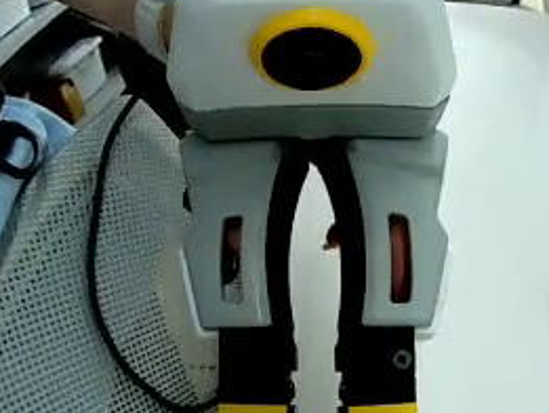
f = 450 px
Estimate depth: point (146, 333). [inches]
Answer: Roughly 9.7in
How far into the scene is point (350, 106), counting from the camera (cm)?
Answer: Roughly 11.3cm
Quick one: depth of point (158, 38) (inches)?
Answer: Roughly 7.8in
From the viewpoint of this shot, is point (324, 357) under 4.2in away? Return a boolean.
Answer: False
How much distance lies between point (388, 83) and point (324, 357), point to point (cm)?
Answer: Roughly 20.3cm
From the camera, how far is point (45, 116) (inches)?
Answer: Roughly 9.1in
